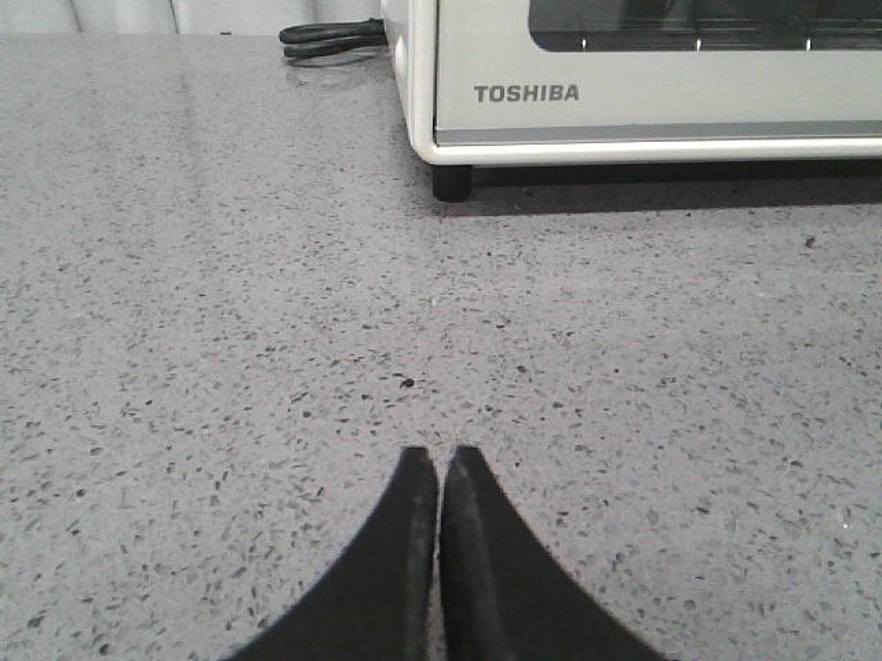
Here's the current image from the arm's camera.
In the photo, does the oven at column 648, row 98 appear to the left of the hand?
no

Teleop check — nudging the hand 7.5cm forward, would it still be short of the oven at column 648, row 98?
yes

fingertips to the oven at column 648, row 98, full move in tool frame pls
right 8.1cm; up 5.4cm; forward 17.1cm

